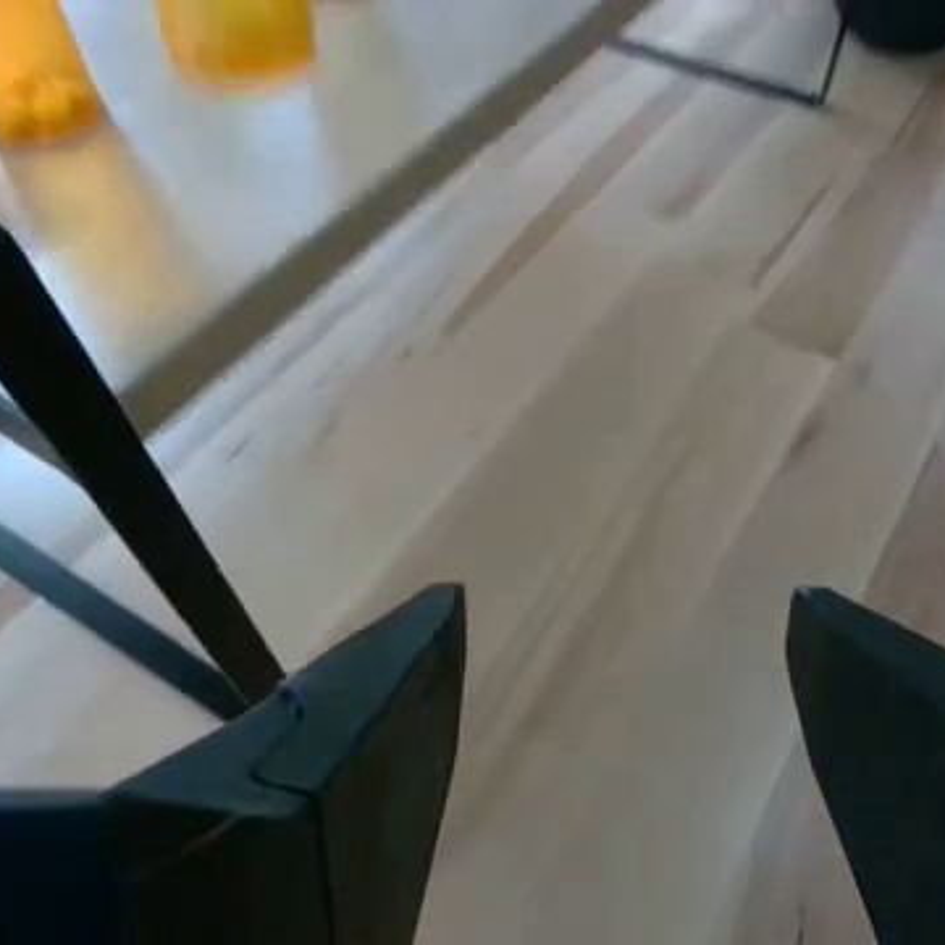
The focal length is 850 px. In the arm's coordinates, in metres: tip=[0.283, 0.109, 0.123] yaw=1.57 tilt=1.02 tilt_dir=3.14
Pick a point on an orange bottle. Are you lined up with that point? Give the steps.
Orange bottle: pixel (9, 48)
Spot straight below the gripper: (606, 892)
Offset right in the picture ≈ -0.115 m
Offset up in the picture ≈ 0.109 m
Picture right, in the arm's axes = (cos(yaw), sin(yaw)) = (cos(1.57), sin(1.57)) = (0.001, 1.000)
Picture up, in the arm's axes = (-sin(yaw), cos(yaw)) = (-1.000, 0.001)
Move = offset right · picture right + offset up · picture up = -0.115 · (0.001, 1.000) + 0.109 · (-1.000, 0.001) = (-0.109, -0.115) m
Target = tip + move = (0.283, 0.109) + (-0.109, -0.115) = (0.174, -0.006) m
Distance to move = √((-0.109)² + (-0.115)²) = 0.158 m
Lined up (within 0.02 m)? 0.158 ≥ 0.02, so no
